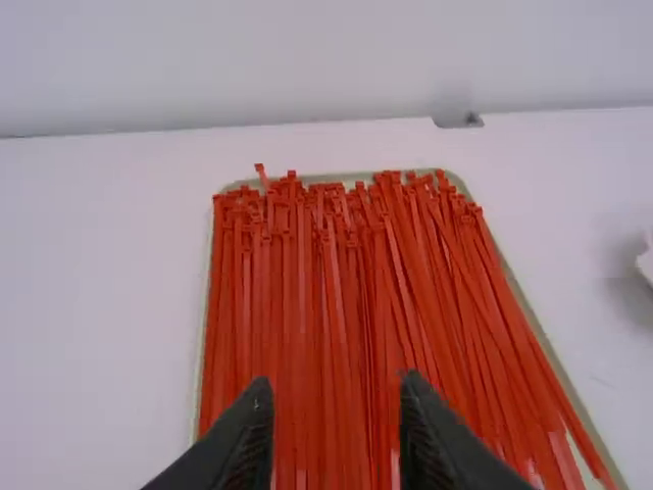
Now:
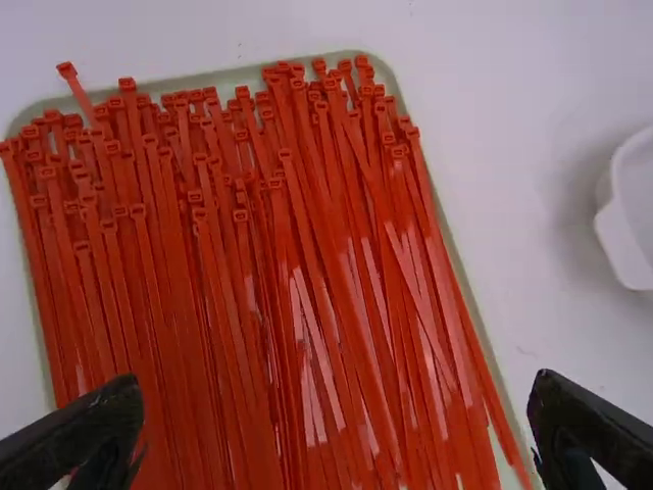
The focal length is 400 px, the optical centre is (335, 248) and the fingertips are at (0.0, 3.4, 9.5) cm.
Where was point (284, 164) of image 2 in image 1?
[384, 220]
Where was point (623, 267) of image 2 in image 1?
out of view
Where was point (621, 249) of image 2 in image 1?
out of view
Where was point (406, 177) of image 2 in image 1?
[473, 236]
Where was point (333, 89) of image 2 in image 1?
[419, 184]
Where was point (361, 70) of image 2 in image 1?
[439, 178]
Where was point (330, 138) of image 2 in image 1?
[417, 210]
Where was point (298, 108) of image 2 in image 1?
[395, 193]
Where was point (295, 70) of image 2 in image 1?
[394, 174]
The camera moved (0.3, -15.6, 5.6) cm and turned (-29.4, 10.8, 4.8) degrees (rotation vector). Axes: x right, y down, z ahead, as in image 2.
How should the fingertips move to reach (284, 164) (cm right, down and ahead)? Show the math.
Same point in image 1: (384, 220)
Lens distortion: small
With the camera's turn undone = (384, 220) rotated by (29.4, -10.8, -4.8) degrees = (296, -17)
Shift in y = -17 - 164 = -181 px
Pixels from centre = -17 - 248 = -265 px
Depth = (focal length * move down - pixels from centre * move ahead) / shift = (400 * (-15.6) - (-265) * 5.6) / (-181) = (-6240 - (-1484)) / (-181) = -4756 / (-181) = 26.3 cm
Right of the camera = (x - centre x) * depth / focal length = (284 - 335) * 26.3 / 400 = -3.4 cm
Down from the camera = (y - centre y) * depth / focal length = (164 - 248) * 26.3 / 400 = -5.5 cm
Offset = (right, down, depth) - fingertips = (-3.4, -5.5, 26.3) - (0.0, 3.4, 9.5) = (-3.4, -8.9, 16.8) cm
If I closed now, would that point be between the fingertips? no
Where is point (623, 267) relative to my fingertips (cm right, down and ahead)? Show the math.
Same point in image 1: out of view, so can't triangulate
Estimated depth ≈ 25.6 cm
Right of the camera ≈ 18.7 cm
Down from the camera ≈ 1.2 cm
Offset = (right, down, depth) - fingertips = (18.7, 1.2, 25.6) - (0.0, 3.4, 9.5) = (18.7, -2.2, 16.1) cm
If I closed now, would that point be between the fingertips? no
